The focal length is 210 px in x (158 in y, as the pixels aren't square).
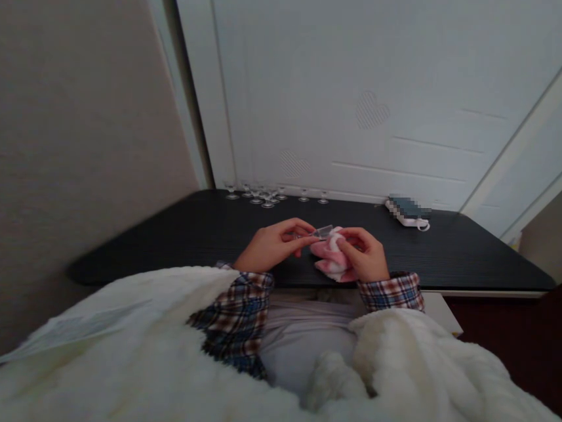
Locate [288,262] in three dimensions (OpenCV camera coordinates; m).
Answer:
(0.012, 0.119, 0.372)

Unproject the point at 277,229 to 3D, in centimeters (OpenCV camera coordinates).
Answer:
(-0.4, 3.5, 30.9)

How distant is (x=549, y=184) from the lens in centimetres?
43.2

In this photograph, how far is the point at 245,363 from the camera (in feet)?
0.75

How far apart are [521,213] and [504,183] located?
0.22m

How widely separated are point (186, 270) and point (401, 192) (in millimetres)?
566

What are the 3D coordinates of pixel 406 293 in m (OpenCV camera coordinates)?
(0.154, 0.141, 0.224)

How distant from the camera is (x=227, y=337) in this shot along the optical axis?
23.8cm

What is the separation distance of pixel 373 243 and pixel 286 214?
1.304 feet

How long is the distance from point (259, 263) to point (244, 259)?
0.063 feet

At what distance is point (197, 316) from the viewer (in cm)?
25.9

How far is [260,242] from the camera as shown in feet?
0.97

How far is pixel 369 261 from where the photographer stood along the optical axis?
0.26 meters

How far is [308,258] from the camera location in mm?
367

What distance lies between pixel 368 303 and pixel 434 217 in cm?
47.7

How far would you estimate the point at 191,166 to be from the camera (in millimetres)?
610

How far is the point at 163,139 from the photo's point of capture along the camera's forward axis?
520 millimetres

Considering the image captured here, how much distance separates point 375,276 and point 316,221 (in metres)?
0.36
